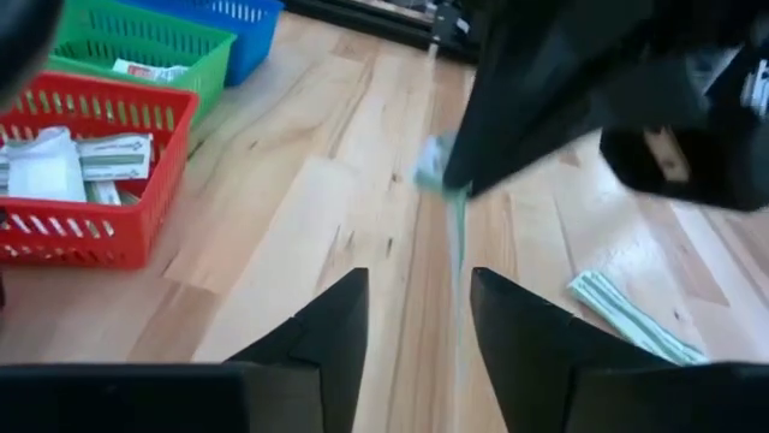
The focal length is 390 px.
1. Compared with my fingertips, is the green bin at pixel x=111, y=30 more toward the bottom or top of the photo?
top
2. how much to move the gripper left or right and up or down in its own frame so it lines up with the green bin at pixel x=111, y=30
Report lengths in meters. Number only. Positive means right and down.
[-0.248, -0.095]
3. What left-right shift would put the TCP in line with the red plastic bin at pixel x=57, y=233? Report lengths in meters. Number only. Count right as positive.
-0.164
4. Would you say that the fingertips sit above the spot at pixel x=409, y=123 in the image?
no
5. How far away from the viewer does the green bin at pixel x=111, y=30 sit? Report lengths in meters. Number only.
0.330
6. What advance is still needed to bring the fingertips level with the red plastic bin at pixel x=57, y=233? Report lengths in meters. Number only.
0.069
